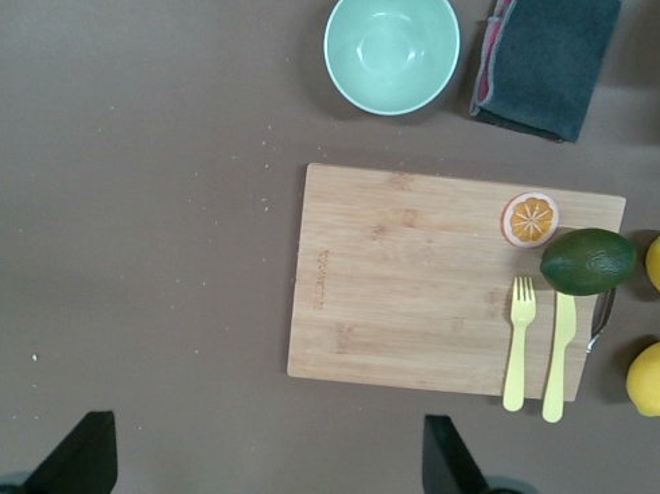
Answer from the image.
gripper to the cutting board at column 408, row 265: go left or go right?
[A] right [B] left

A

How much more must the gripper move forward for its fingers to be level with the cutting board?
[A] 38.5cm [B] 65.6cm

A

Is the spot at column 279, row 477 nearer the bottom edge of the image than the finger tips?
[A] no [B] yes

B

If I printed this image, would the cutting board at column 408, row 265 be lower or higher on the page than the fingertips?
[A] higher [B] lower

A

